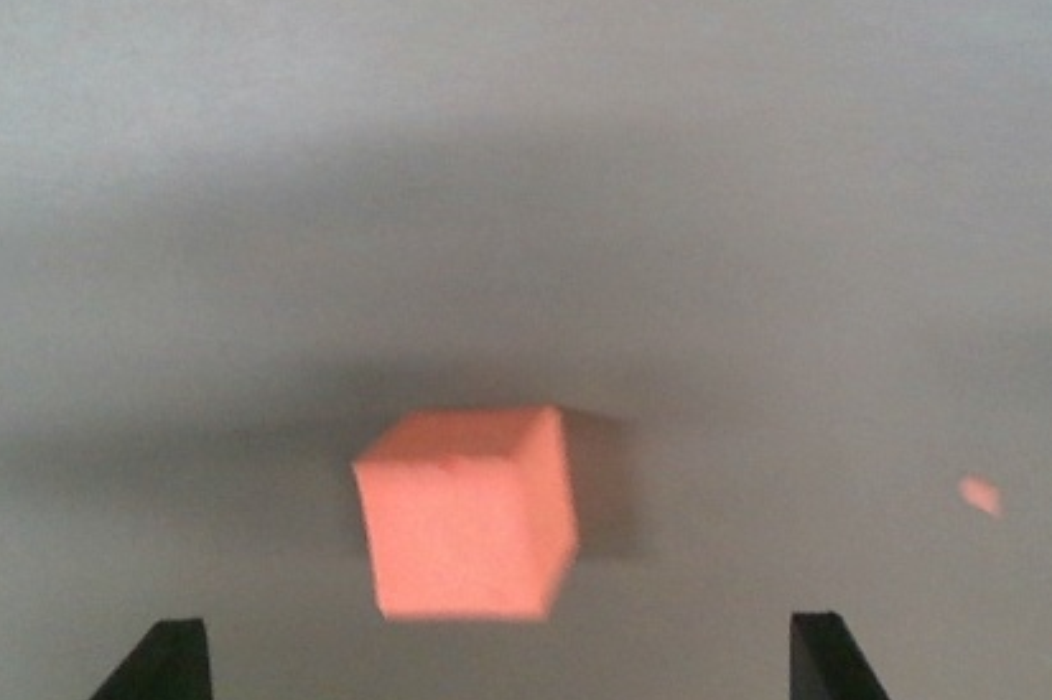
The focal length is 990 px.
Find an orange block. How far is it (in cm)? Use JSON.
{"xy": [467, 490], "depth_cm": 33.4}
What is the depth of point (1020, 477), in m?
0.36
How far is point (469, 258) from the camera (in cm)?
38.6
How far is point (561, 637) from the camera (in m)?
0.41
